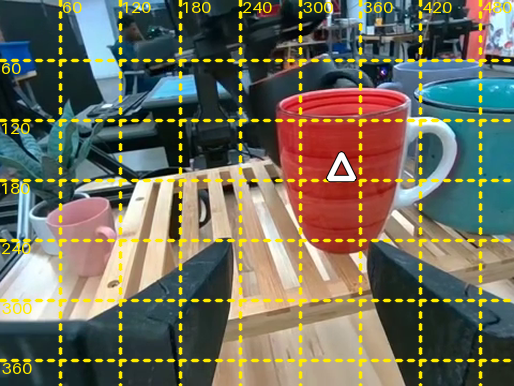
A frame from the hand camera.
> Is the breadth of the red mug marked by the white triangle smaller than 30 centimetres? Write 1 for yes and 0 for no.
1
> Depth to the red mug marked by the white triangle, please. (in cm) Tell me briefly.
Close to 21.5 centimetres.
